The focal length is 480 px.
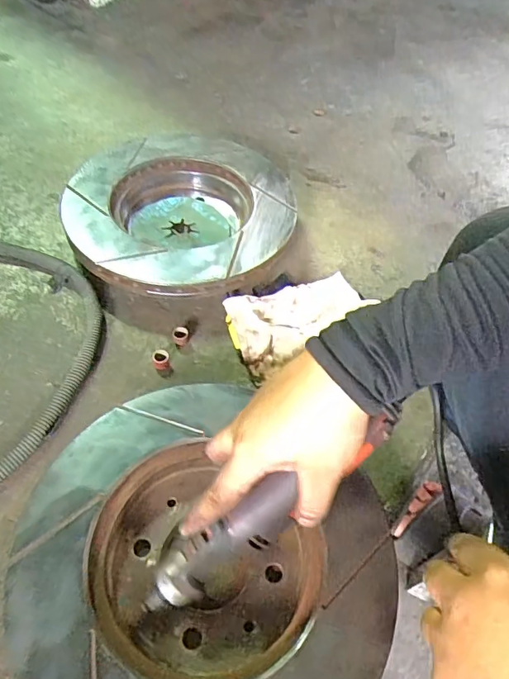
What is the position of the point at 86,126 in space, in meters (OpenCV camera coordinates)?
(-0.239, -0.302, 0.685)

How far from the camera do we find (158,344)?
0.476 metres

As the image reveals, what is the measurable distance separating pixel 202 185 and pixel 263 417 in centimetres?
39.9

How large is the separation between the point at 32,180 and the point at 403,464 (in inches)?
21.68

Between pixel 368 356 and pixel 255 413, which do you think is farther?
pixel 255 413

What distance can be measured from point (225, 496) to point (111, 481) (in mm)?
102

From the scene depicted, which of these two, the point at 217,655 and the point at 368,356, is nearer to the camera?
the point at 368,356

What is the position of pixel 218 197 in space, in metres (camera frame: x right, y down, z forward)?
(-0.045, -0.177, 0.600)

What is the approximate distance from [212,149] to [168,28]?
481 mm

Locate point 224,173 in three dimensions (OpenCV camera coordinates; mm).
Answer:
(-37, -205, 593)

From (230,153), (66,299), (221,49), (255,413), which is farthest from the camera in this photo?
(221,49)

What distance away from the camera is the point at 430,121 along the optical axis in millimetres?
766

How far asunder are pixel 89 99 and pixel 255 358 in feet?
1.743

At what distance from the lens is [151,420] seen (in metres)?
0.380

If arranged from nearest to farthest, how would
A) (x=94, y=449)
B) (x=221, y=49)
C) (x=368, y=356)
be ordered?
1. (x=368, y=356)
2. (x=94, y=449)
3. (x=221, y=49)

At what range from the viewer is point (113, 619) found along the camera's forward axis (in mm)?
305

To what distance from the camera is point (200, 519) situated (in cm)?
30.4

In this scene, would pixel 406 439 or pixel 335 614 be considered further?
pixel 406 439

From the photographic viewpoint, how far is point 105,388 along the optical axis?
1.466 ft

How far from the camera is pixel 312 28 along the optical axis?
932 millimetres

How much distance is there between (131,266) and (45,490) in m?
0.222

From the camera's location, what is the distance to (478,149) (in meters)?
0.722

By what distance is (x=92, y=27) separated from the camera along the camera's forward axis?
2.909 ft
